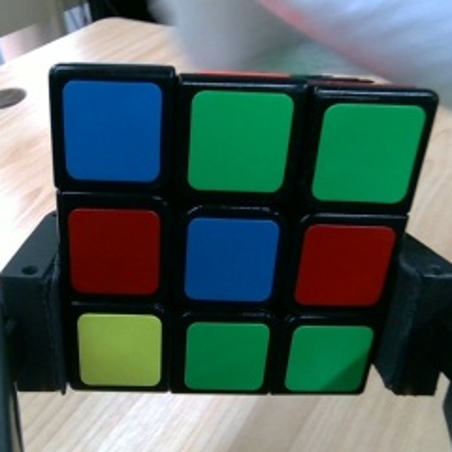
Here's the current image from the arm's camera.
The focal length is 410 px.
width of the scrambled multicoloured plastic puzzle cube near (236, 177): 2.5 inches.
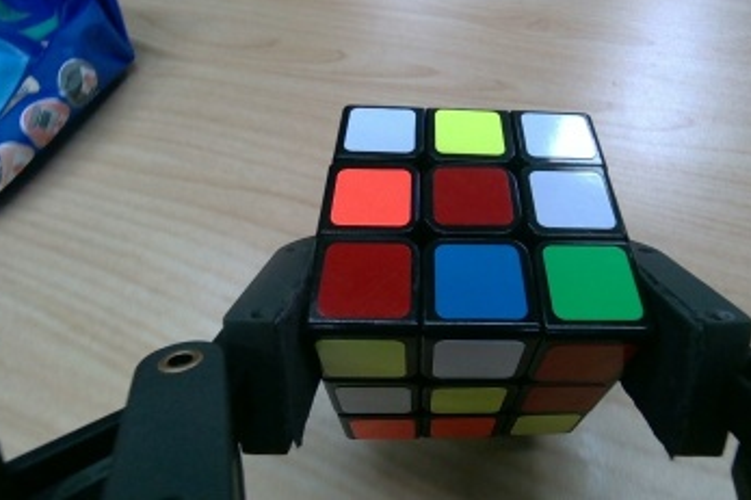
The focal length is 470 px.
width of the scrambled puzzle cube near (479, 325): 2.0 inches.
